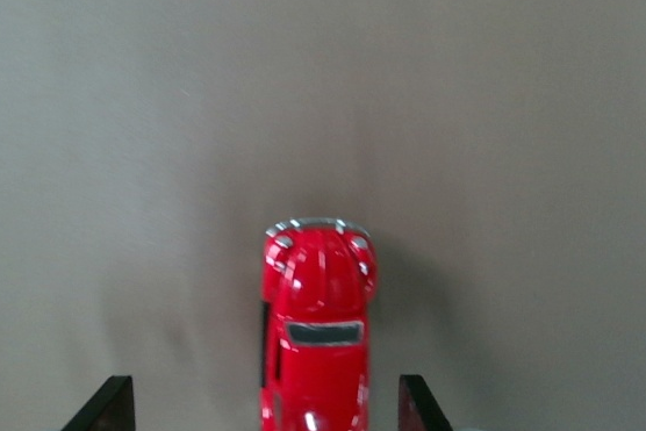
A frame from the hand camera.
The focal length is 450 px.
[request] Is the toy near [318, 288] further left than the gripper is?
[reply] no
